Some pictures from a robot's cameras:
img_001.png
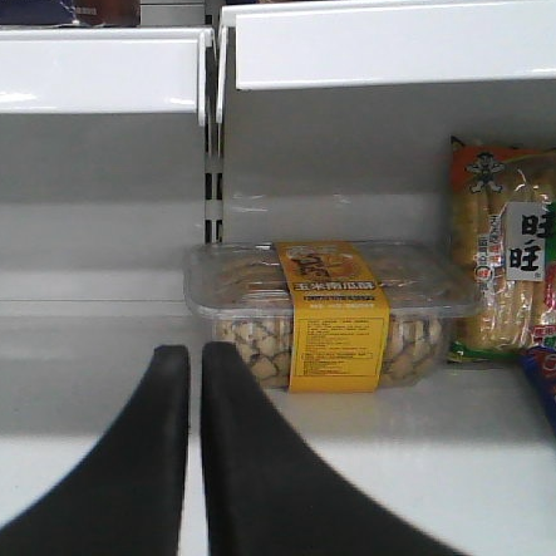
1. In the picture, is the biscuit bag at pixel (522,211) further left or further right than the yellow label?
right
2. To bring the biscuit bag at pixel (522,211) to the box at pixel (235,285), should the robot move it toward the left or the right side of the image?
left
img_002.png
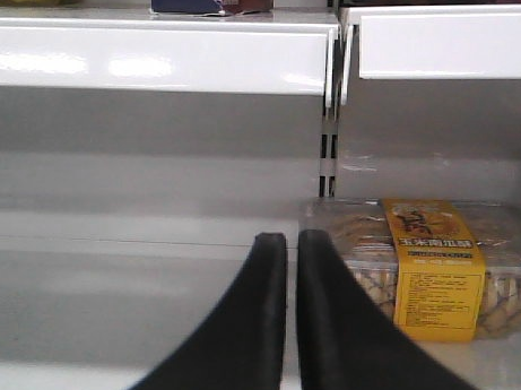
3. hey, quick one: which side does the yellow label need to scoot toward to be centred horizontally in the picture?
left
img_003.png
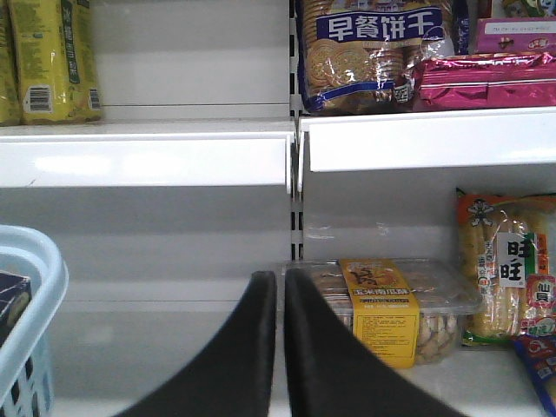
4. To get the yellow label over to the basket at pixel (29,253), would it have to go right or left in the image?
left
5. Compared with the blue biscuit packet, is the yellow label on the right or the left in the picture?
right
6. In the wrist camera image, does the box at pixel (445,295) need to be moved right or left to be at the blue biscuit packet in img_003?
left
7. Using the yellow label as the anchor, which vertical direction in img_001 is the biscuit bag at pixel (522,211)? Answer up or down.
up
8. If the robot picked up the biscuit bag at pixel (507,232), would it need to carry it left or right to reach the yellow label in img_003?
left
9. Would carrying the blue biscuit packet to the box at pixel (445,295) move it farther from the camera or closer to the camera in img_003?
farther
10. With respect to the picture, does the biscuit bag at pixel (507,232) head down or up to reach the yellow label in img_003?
down
